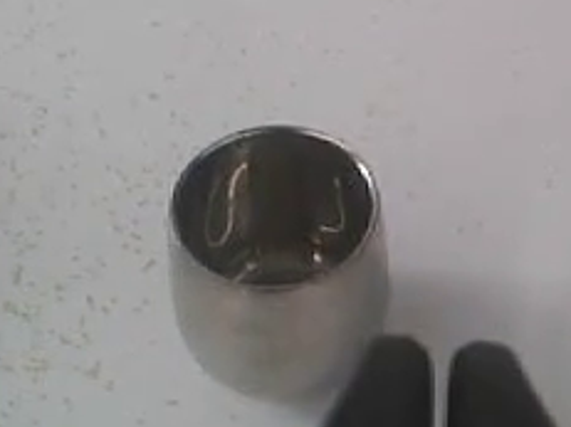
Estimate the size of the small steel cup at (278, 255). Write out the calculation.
True span: about 9.1 cm
Endpoints: (278, 127), (278, 396)
Span in the image = 396 - 127 = 269 px
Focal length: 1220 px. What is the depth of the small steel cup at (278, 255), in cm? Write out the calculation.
Depth = focal length * true span / span in the image = 1220 * 9.1 / 269 = 41.3 cm
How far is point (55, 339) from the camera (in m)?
0.45
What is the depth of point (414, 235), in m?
0.48
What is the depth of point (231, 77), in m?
0.54
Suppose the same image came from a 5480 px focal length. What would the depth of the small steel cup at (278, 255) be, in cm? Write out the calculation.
Depth = focal length * true span / span in the image = 5480 * 9.1 / 269 = 185.4 cm
